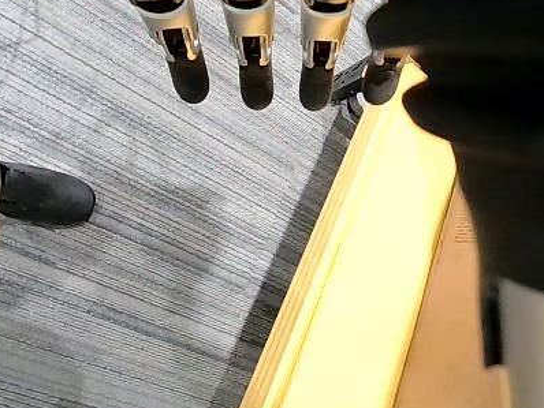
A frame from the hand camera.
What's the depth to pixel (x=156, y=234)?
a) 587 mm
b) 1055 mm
a) 587 mm
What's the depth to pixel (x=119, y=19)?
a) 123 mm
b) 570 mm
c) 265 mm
b) 570 mm
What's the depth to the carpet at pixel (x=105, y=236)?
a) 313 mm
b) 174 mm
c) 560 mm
c) 560 mm
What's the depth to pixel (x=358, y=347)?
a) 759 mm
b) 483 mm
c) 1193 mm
b) 483 mm
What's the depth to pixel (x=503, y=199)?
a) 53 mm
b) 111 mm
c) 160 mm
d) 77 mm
a) 53 mm
